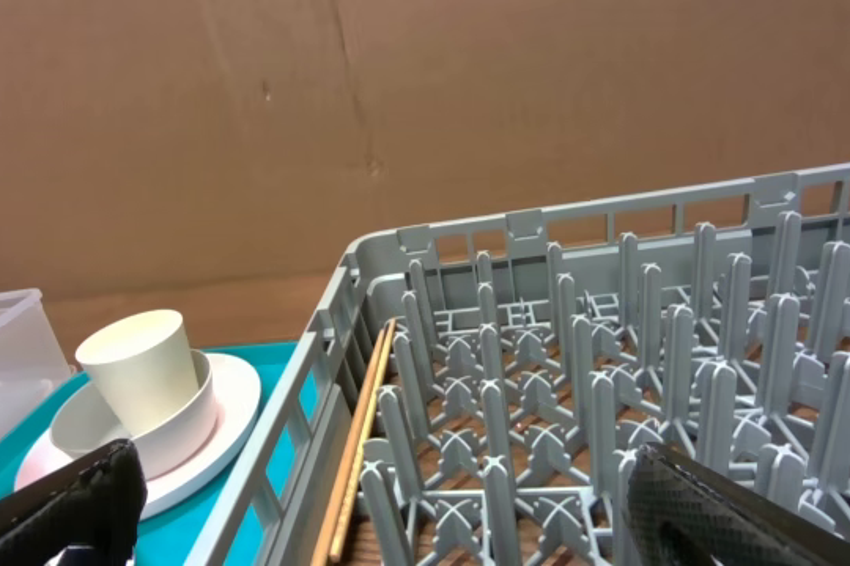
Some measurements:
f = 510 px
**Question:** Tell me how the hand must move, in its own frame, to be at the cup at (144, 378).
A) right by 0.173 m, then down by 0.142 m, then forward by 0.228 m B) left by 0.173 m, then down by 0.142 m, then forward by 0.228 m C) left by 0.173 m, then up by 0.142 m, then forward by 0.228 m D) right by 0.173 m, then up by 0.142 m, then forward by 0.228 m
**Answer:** B) left by 0.173 m, then down by 0.142 m, then forward by 0.228 m

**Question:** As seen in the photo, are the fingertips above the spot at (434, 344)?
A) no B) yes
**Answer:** A) no

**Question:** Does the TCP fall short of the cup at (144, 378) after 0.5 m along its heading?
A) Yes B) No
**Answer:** B) No

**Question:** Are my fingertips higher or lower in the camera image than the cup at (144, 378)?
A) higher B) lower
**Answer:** B) lower

